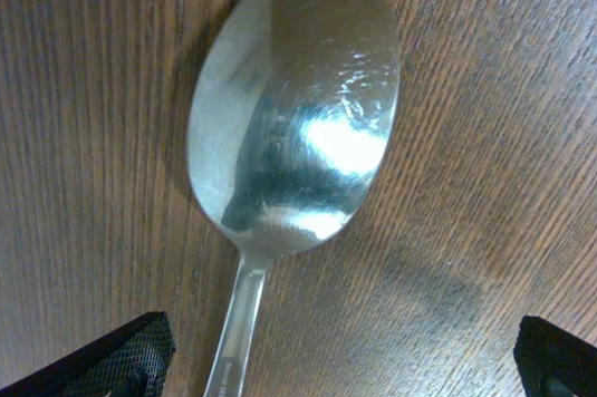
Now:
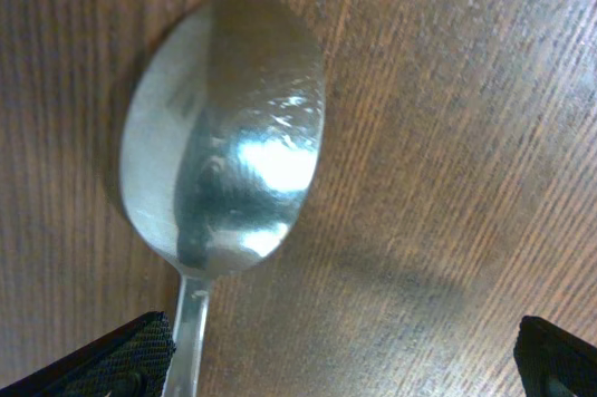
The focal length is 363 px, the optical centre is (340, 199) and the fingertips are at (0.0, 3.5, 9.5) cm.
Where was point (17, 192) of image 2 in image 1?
[82, 167]
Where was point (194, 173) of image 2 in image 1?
[260, 149]
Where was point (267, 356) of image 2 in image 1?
[316, 337]
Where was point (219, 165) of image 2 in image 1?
[285, 142]
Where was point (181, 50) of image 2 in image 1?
[253, 15]
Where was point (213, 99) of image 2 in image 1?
[283, 71]
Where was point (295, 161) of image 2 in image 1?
[365, 141]
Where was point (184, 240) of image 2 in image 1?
[249, 216]
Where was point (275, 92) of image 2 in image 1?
[347, 62]
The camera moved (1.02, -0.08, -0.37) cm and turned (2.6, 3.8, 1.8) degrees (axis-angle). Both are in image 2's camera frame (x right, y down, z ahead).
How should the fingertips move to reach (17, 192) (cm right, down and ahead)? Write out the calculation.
Same point in image 1: (82, 167)
Lens distortion: small
With the camera's turn undone = (82, 167) rotated by (-2.6, -3.8, -1.8) degrees = (44, 191)
Shift in x = 44 - 17 = 27 px
Pixels from centre = 44 - 340 = -296 px
Depth = (focal length * move right - pixels from centre * move ahead) / shift = (363 * 1.02 - (-296) * (-0.37)) / 27 = (370.26 - 109.52) / 27 = 260.74 / 27 = 9.7 cm
Right of the camera = (x - centre x) * depth / focal length = (17 - 340) * 9.7 / 363 = -8.6 cm
Down from the camera = (y - centre y) * depth / focal length = (192 - 199) * 9.7 / 363 = -0.2 cm
From the fingertips = (right, down, depth) - fingertips = (-8.6, -0.2, 9.7) - (0.0, 3.5, 9.5) = (-8.6, -3.7, 0.2) cm
Between the fingers? no
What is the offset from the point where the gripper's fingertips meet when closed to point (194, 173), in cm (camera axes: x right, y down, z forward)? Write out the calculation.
Same point in image 1: (260, 149)
Lens distortion: small
With the camera's turn undone = (260, 149) rotated by (-2.6, -3.8, -1.8) degrees = (234, 168)
Shift in x = 234 - 194 = 40 px
Pixels from centre = 234 - 340 = -106 px
Depth = (focal length * move right - pixels from centre * move ahead) / shift = (363 * 1.02 - (-106) * (-0.37)) / 40 = (370.26 - 39.22) / 40 = 331.04 / 40 = 8.3 cm
Right of the camera = (x - centre x) * depth / focal length = (194 - 340) * 8.3 / 363 = -3.3 cm
Down from the camera = (y - centre y) * depth / focal length = (173 - 199) * 8.3 / 363 = -0.6 cm
From the fingertips = (right, down, depth) - fingertips = (-3.3, -0.6, 8.3) - (0.0, 3.5, 9.5) = (-3.3, -4.1, -1.2) cm
Between the fingers? no
